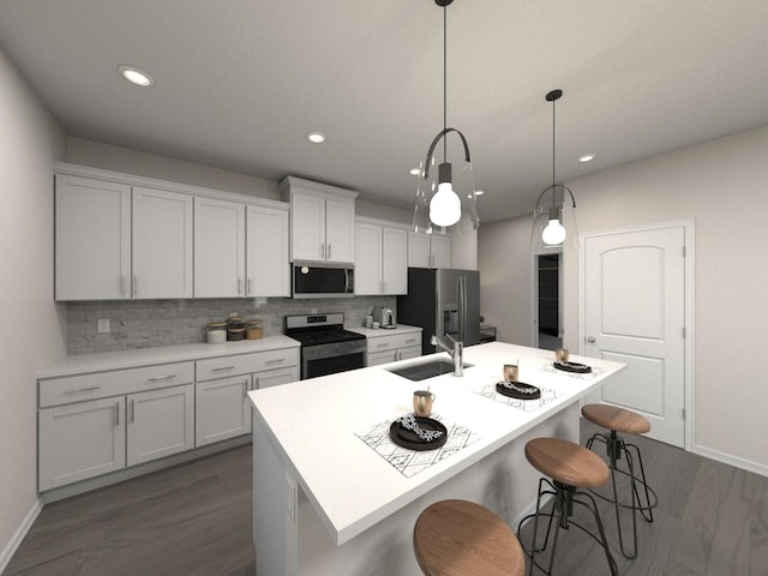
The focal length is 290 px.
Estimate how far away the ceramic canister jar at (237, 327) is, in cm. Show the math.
Endpoints: (236, 313), (236, 341)
True size ≈ 28.6 cm
Size in the image = 341 - 313 = 28 px
Distance from the camera = focal length × true size / size in the image = 290 × 28.6 / 28 = 296.2 cm
